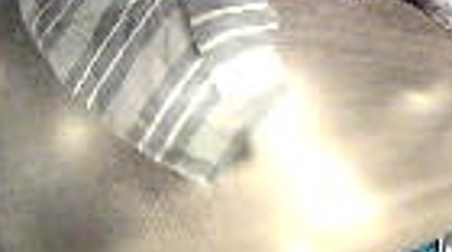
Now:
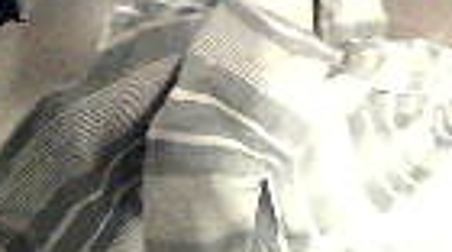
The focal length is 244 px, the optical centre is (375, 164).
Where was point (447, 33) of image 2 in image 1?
out of view
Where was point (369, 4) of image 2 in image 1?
out of view
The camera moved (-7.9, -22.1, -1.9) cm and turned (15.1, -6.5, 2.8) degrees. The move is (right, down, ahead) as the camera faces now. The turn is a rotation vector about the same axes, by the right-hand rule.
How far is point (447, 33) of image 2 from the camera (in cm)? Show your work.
Same point in image 1: out of view, so can't triangulate
Estimated depth ≈ 18.5 cm
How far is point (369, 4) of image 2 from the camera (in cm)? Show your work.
Same point in image 1: out of view, so can't triangulate
Estimated depth ≈ 11.2 cm
